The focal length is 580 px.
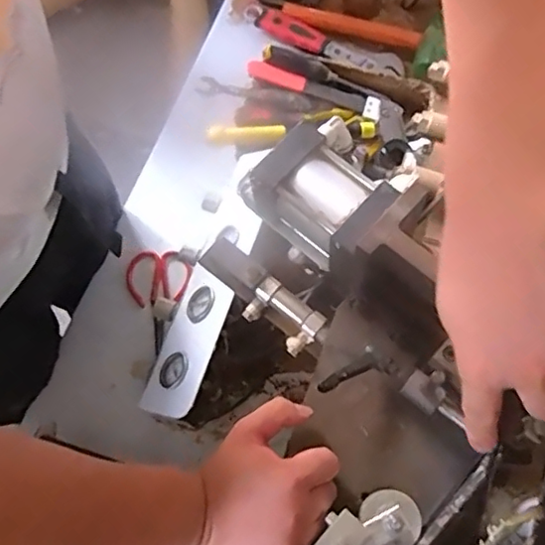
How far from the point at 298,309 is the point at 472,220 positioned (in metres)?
0.283

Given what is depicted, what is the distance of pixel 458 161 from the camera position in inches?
11.74

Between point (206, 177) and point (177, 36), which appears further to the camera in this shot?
point (177, 36)

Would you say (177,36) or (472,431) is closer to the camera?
(472,431)

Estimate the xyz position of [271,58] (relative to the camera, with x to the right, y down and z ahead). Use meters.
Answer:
(0.000, -0.339, 0.937)

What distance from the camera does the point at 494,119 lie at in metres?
0.275

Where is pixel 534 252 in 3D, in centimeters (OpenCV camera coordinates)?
(13.2, -1.0, 28.2)

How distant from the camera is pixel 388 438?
49.0 centimetres

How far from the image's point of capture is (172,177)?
2.968 ft

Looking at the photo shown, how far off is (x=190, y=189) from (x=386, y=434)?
53.9 centimetres

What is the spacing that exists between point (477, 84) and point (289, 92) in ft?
2.267

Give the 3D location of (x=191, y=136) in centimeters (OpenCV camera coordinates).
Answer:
(-12.2, -20.6, 90.5)

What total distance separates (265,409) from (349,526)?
0.113 metres

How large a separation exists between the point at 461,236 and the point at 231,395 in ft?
1.858

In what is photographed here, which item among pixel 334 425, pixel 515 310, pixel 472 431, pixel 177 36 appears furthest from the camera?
pixel 177 36

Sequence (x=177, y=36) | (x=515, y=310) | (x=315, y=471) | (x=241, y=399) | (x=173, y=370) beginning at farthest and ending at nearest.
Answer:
(x=177, y=36)
(x=241, y=399)
(x=173, y=370)
(x=315, y=471)
(x=515, y=310)

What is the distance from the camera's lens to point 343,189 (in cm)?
50.9

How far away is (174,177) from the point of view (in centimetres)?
90.5

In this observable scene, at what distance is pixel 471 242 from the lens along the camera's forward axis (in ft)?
0.998

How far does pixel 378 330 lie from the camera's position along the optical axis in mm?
527

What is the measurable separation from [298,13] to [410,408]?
0.799 m

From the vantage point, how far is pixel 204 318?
72.5cm

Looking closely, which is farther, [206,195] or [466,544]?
[206,195]
